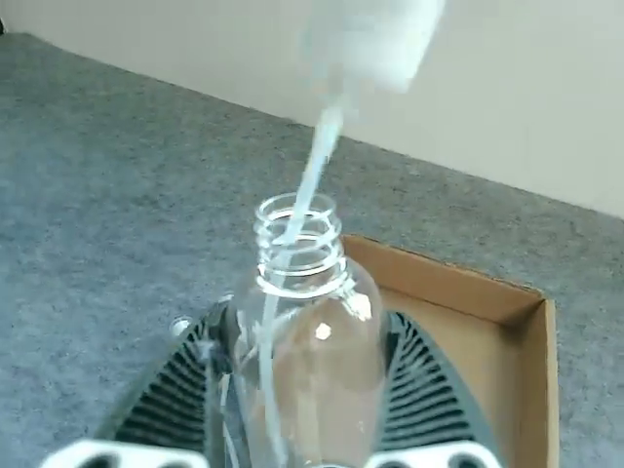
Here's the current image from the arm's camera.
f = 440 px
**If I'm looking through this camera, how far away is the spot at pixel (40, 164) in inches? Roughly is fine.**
17 inches

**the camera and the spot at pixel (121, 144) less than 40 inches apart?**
Yes

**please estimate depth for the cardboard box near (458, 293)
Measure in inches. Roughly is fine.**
13 inches

